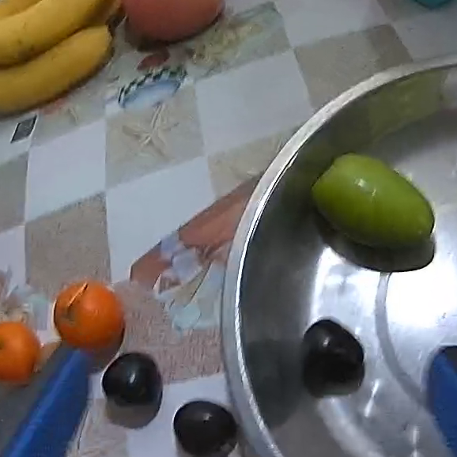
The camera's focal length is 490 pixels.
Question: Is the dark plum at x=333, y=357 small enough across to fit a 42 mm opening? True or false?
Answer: True

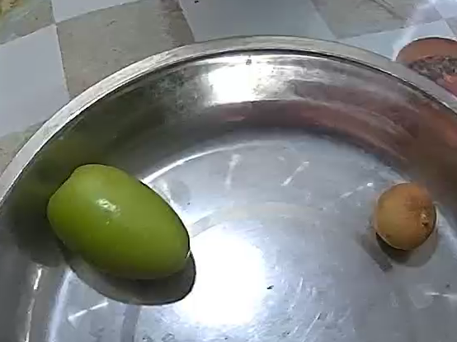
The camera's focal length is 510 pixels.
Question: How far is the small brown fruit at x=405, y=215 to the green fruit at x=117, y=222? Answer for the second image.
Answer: Somewhere around 106 mm.

